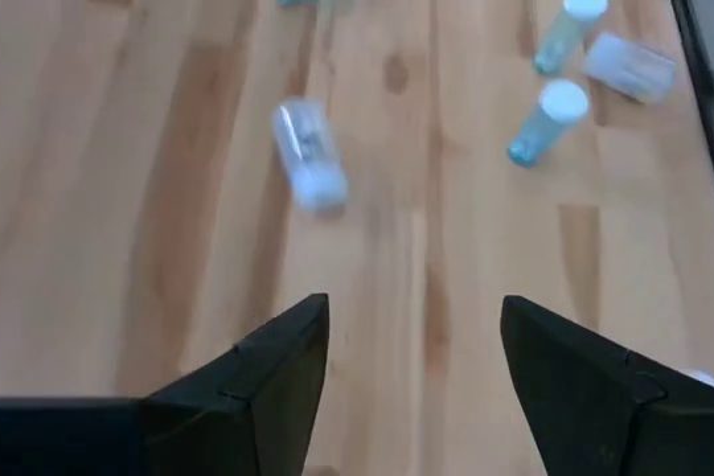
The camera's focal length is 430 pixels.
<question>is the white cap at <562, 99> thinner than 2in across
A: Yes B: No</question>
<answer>A</answer>
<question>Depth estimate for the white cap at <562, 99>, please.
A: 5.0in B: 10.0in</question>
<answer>B</answer>
